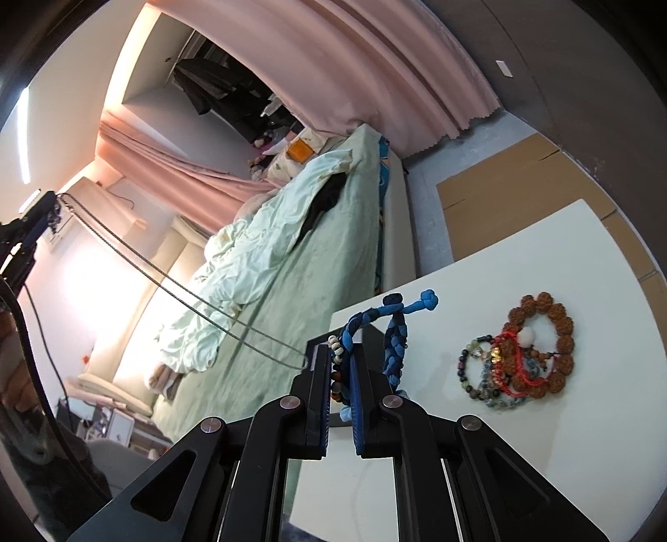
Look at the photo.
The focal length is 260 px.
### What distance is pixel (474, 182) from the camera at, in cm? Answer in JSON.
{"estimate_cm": 100.6}

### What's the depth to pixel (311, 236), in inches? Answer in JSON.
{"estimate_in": 30.9}

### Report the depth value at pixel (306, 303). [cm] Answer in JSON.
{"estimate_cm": 56.5}

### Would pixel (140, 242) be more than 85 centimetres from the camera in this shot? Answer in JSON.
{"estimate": true}

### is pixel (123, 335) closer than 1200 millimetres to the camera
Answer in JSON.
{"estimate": false}

